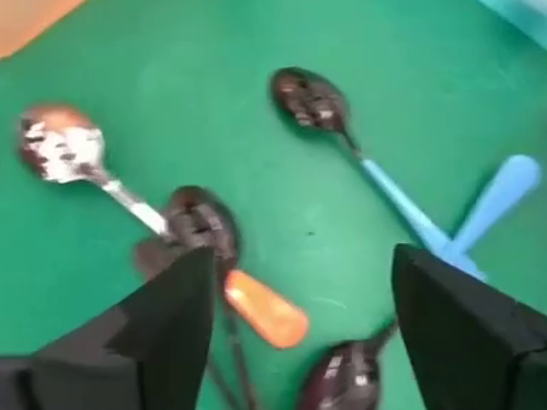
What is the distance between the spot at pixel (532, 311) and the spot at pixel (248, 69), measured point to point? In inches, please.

~9.1 in

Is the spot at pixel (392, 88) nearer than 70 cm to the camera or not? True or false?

True

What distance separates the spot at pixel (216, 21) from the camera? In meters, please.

~0.280 m

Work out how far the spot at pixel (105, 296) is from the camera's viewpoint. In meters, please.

~0.240 m

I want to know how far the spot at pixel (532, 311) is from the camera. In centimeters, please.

~7.5 cm

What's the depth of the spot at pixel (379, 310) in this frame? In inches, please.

~10.0 in

